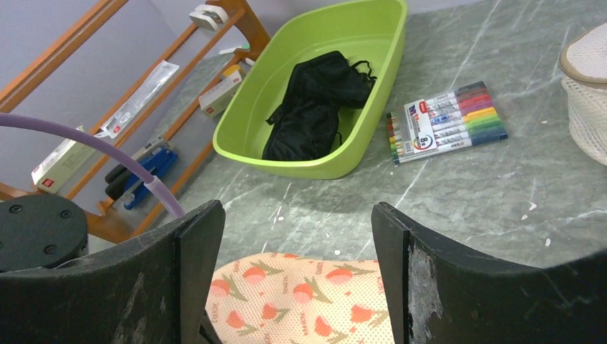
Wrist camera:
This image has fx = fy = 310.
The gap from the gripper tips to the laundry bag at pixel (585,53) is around 36.0 cm.
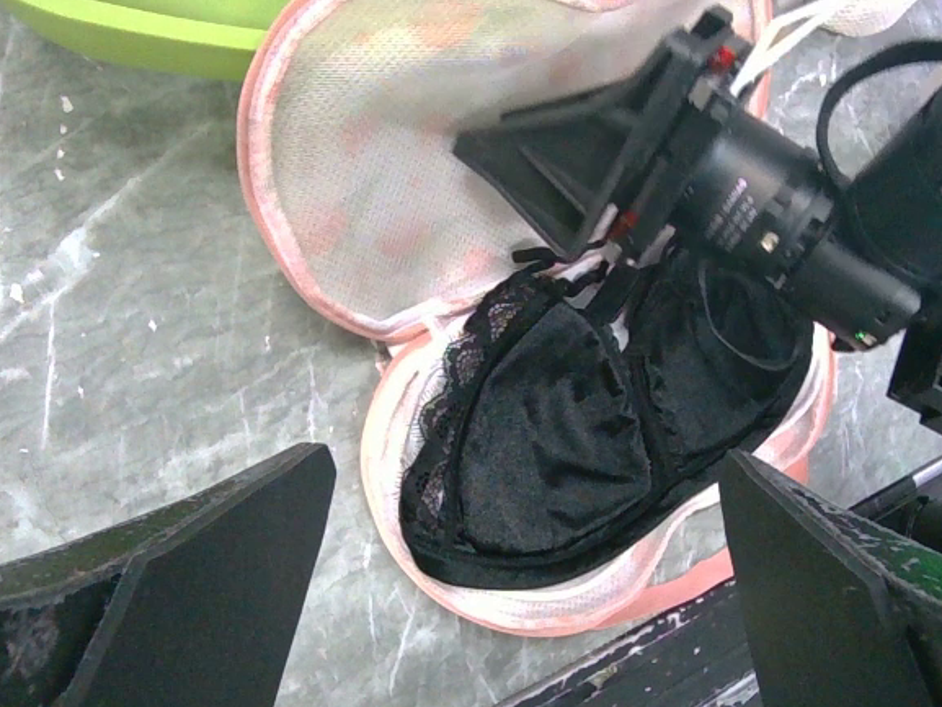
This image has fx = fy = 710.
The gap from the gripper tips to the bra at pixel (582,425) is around 21.6 cm.
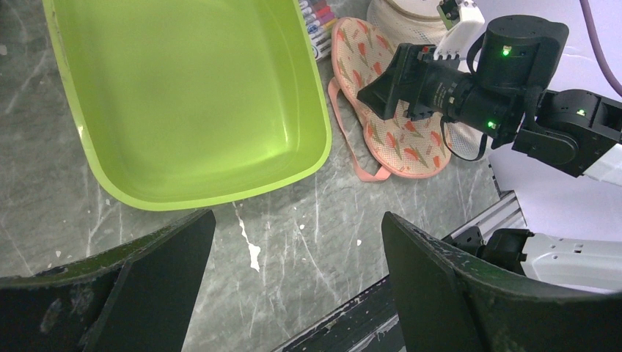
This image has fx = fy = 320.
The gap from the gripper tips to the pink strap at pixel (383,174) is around 42.2 cm.
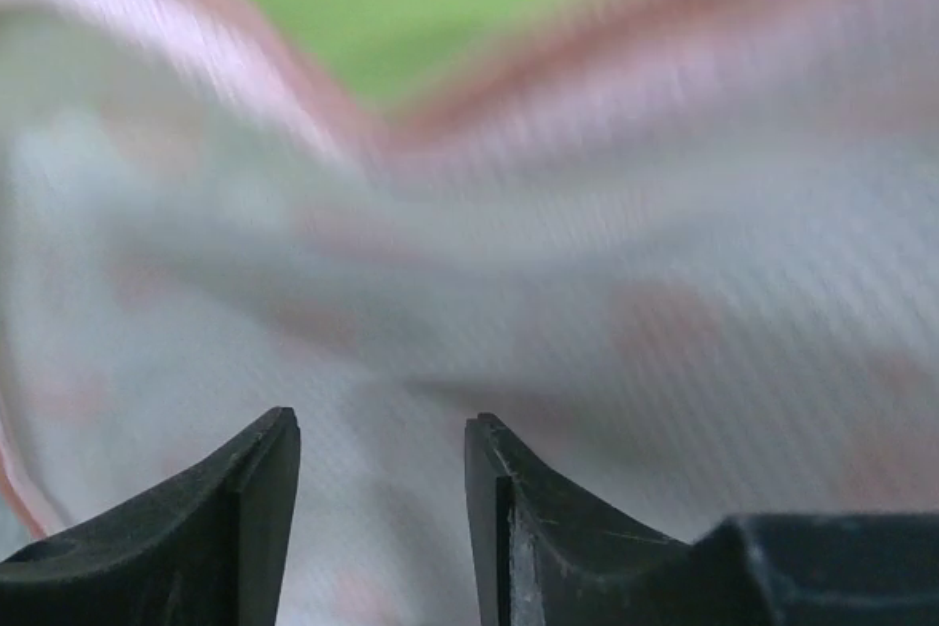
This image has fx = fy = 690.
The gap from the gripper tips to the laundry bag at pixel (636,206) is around 7.1 cm.
